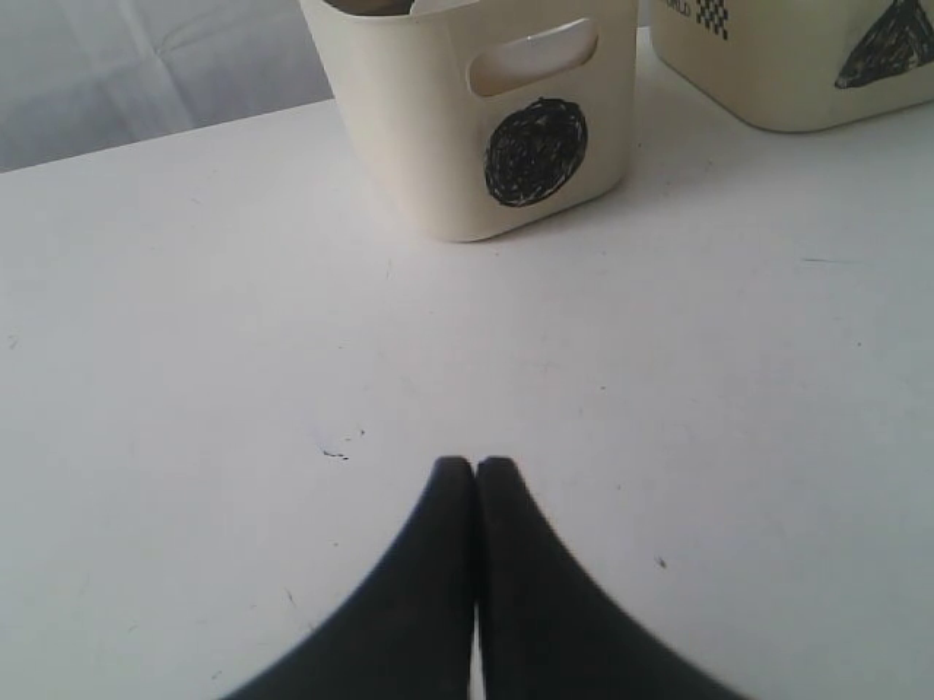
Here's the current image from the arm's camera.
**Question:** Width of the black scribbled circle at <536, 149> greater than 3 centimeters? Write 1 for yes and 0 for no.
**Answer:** 1

